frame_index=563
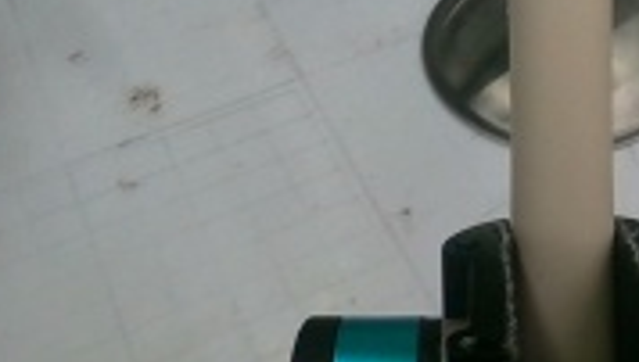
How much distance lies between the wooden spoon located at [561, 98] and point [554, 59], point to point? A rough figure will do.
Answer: 5 millimeters
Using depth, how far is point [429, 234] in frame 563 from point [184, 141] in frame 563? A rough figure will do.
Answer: 136 millimeters
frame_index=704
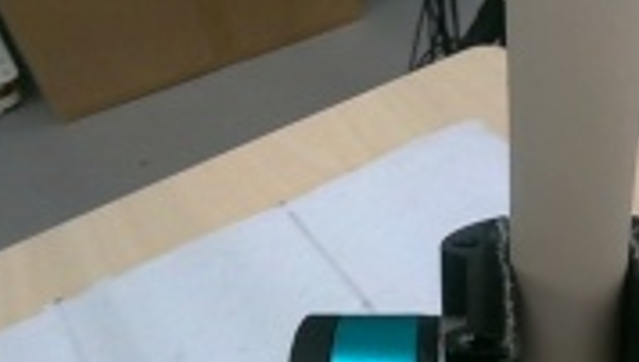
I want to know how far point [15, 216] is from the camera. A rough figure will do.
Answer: 1618 millimeters
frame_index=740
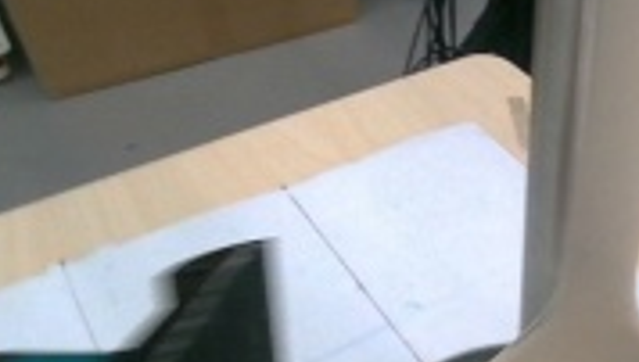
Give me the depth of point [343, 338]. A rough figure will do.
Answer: 383 millimeters
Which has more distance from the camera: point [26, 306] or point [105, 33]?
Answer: point [105, 33]
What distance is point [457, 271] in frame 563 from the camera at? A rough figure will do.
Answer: 94 millimeters
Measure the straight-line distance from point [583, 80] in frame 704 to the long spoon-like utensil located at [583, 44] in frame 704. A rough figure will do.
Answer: 4 millimeters
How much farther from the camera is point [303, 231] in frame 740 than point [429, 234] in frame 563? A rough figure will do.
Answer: 86 millimeters
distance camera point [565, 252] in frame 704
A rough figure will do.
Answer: 86 millimeters
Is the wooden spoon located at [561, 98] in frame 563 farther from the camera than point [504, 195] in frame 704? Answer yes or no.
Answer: no
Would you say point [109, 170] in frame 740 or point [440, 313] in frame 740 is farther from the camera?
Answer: point [109, 170] in frame 740
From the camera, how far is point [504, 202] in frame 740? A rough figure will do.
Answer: 448 millimeters
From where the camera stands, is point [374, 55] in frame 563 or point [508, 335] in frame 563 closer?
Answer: point [508, 335] in frame 563
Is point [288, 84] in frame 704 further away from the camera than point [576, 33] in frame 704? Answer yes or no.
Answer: yes
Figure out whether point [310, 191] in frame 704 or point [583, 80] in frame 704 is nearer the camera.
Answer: point [583, 80] in frame 704
